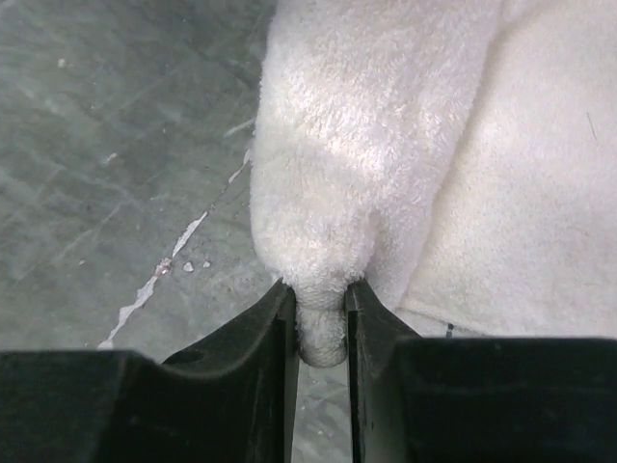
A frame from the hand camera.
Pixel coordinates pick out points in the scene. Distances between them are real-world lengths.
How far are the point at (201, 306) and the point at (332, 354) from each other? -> Estimated: 8.2 cm.
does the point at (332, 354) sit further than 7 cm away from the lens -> Yes
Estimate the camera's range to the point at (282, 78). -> Roughly 11.7 cm.
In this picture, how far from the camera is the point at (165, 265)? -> Somewhere near 18.8 cm.
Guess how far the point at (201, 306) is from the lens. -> Somewhere near 18.6 cm.
